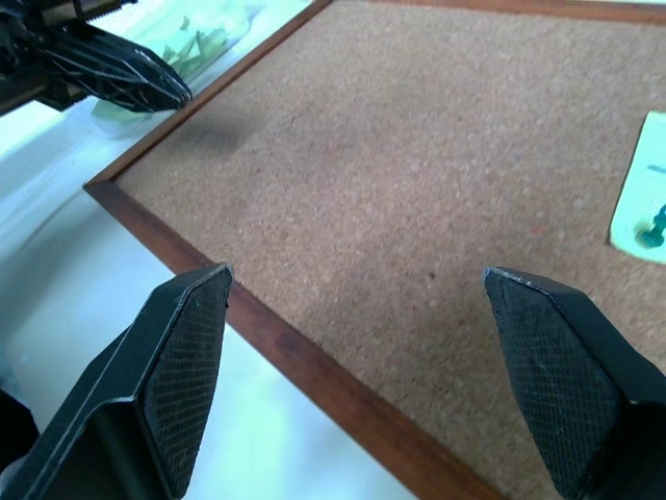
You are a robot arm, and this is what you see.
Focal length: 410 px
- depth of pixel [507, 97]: 23.3 centimeters
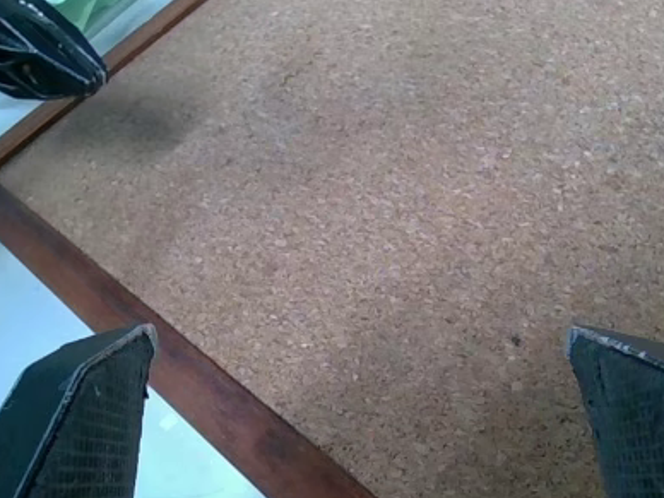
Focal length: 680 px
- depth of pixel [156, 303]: 23.0 centimeters
